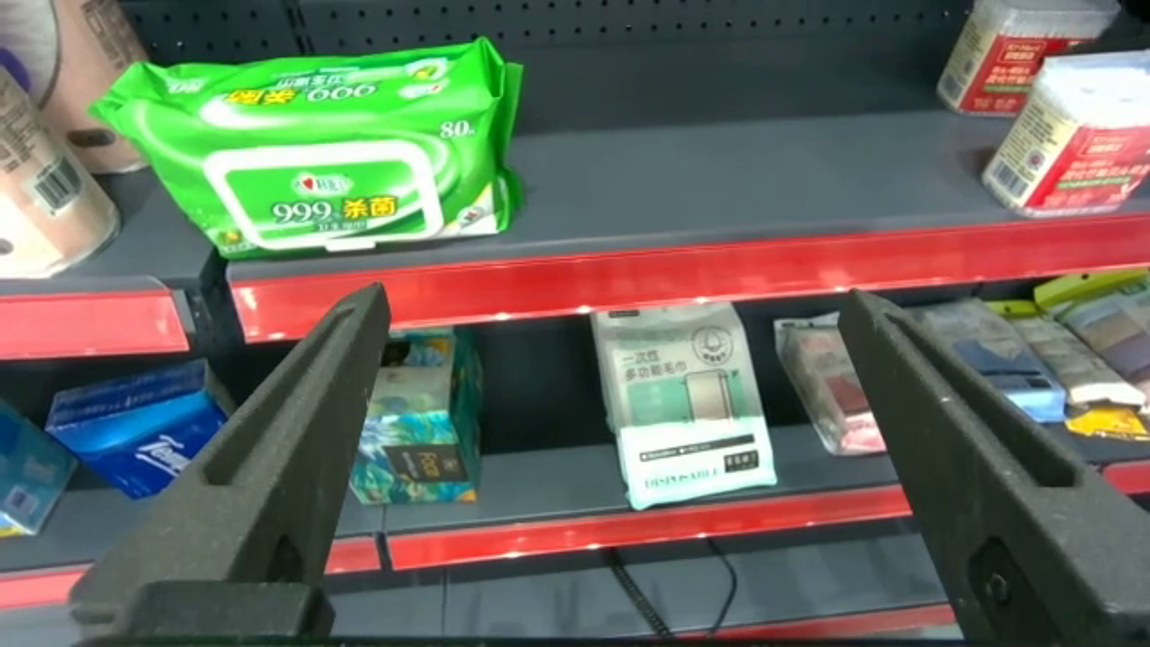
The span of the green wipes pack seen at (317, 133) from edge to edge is 108 mm.
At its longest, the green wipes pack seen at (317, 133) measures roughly 191 mm.
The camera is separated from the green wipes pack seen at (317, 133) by 300 mm.
